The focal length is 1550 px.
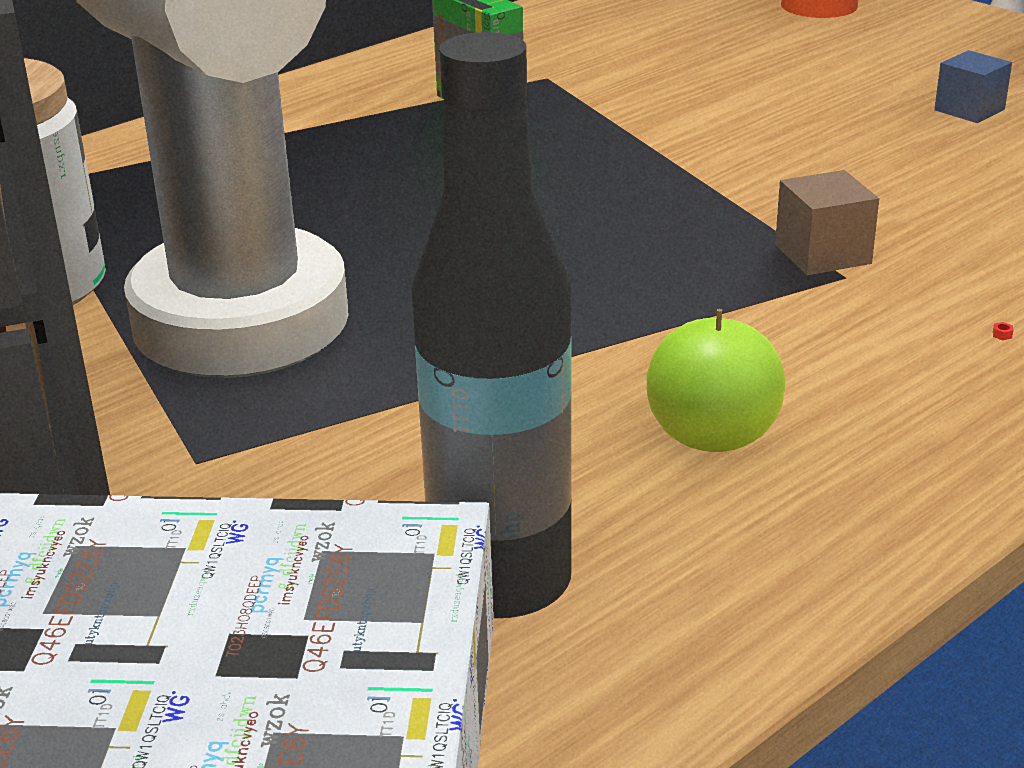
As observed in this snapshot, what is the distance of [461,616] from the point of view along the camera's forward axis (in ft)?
1.759

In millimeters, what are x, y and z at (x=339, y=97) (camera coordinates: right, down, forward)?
(-125, -207, 1119)

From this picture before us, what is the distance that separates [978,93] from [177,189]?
0.564 meters

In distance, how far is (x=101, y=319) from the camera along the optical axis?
0.848m

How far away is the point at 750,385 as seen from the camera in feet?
2.270

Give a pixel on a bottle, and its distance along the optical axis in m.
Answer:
(496, 331), 0.558 m

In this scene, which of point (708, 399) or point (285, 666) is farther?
point (708, 399)

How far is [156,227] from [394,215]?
0.145 m

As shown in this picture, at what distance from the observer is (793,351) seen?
80.3 centimetres

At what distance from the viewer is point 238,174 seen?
2.486ft

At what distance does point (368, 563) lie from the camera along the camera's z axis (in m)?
0.562

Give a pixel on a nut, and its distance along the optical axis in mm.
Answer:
(1002,331), 805 mm

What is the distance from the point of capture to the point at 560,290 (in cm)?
56.9

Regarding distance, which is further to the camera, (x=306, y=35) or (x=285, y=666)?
(x=306, y=35)

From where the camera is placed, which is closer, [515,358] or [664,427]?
[515,358]

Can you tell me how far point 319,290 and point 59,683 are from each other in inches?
12.79

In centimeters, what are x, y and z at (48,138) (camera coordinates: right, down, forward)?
(-24.2, -12.8, 80.5)

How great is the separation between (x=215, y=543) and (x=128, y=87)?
0.830 m

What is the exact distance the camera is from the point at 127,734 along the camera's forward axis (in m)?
0.491
